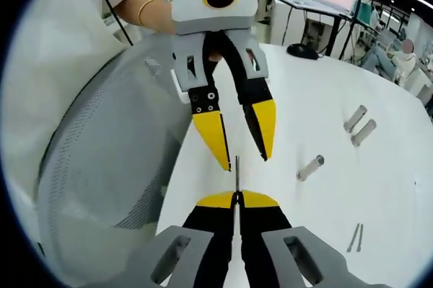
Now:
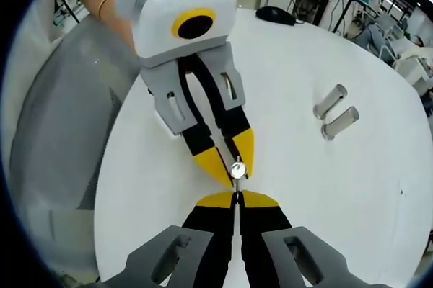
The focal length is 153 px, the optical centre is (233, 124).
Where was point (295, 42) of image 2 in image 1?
[321, 75]
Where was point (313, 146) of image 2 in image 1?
[347, 152]
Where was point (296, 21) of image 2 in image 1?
[318, 56]
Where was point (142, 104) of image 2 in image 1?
hidden
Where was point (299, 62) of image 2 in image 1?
[327, 91]
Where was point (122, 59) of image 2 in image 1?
hidden
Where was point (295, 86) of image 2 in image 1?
[328, 110]
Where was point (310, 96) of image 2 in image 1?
[340, 116]
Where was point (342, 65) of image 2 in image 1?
[357, 90]
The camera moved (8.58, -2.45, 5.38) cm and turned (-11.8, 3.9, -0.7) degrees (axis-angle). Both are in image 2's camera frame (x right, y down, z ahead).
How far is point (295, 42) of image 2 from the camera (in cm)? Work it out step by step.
Same point in image 1: (321, 75)
Lens distortion: too large to triangulate
Estimated depth ≈ 29.3 cm
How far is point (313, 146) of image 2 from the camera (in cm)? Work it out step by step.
Same point in image 1: (347, 152)
Lens distortion: too large to triangulate
Estimated depth ≈ 19.2 cm
